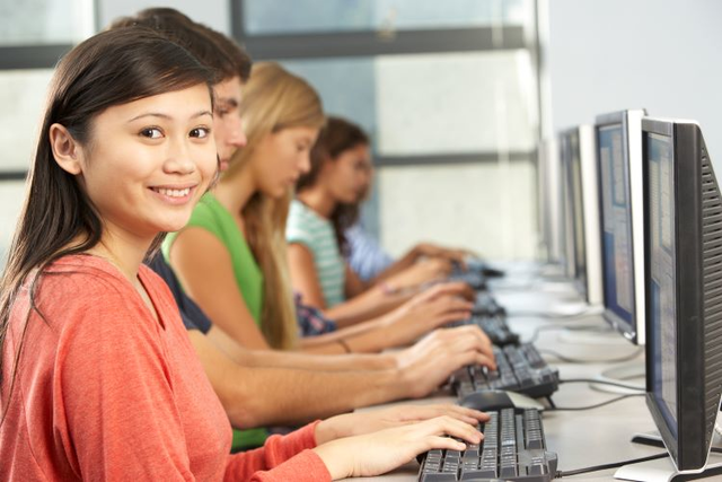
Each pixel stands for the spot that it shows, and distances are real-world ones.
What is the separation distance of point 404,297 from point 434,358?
137 centimetres

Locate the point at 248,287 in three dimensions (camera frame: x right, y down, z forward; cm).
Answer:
(-23, 9, 226)

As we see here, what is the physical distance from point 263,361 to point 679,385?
3.14 ft

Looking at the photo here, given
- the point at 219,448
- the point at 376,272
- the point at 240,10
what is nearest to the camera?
the point at 219,448

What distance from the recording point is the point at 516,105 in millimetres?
5414

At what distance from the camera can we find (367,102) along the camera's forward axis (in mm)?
5516

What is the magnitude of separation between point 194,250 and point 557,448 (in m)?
0.86

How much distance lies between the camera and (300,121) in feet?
7.84

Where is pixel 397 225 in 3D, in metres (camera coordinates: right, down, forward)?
(0.18, -0.08, 5.53)

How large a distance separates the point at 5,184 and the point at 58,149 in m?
4.37

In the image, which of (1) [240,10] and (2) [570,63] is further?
(1) [240,10]

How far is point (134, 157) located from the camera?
47.6 inches

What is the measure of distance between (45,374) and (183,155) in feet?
0.98

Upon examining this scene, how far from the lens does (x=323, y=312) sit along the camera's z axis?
3.18m

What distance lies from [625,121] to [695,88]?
1.37 metres

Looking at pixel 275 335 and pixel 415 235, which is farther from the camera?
pixel 415 235

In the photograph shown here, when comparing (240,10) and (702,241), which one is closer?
(702,241)

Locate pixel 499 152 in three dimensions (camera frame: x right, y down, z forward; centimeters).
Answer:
(68, -43, 543)

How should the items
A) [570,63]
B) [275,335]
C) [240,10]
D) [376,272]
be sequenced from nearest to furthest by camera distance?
[275,335]
[570,63]
[376,272]
[240,10]

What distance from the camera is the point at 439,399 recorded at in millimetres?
1816

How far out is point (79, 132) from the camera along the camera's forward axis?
1.21 metres

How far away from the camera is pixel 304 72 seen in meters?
5.46

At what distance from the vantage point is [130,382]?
3.58 ft
